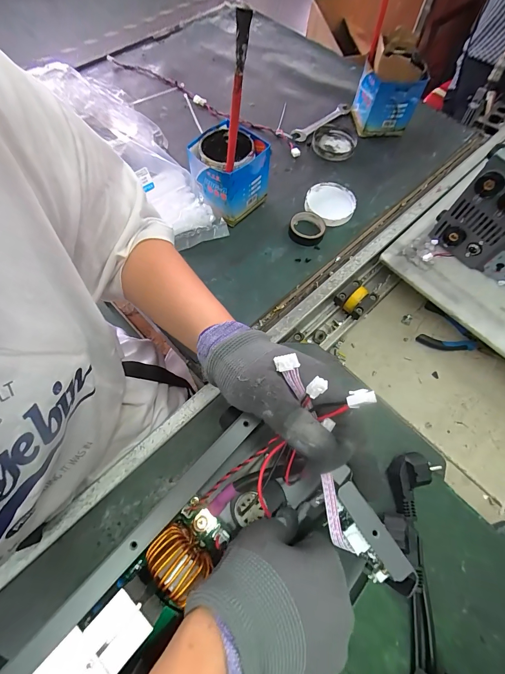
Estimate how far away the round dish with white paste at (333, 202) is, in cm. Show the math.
Endpoints: (303, 204), (356, 204)
Real span ≈ 9.3 cm
Span in the image = 356 − 303 = 53 px
Focal length ≈ 310 px
Depth = focal length × real span ÷ span in the image = 310 × 9.3 ÷ 53 = 54.4 cm
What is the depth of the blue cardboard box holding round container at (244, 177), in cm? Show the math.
Endpoints: (203, 132), (260, 205)
Real span ≈ 15.0 cm
Span in the image = √((260 − 203)² + (205 − 132)²) = 93 px
Depth = focal length × real span ÷ span in the image = 310 × 15.0 ÷ 93 = 50.0 cm
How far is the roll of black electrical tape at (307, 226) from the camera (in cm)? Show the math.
Endpoints: (288, 228), (326, 228)
Real span ≈ 6.2 cm
Span in the image = 326 − 288 = 38 px
Depth = focal length × real span ÷ span in the image = 310 × 6.2 ÷ 38 = 50.6 cm
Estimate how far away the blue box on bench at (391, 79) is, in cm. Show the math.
Endpoints: (411, 32), (374, 136)
Real span ≈ 21.0 cm
Span in the image = √((411 − 374)² + (136 − 32)²) = 110 px
Depth = focal length × real span ÷ span in the image = 310 × 21.0 ÷ 110 = 59.2 cm
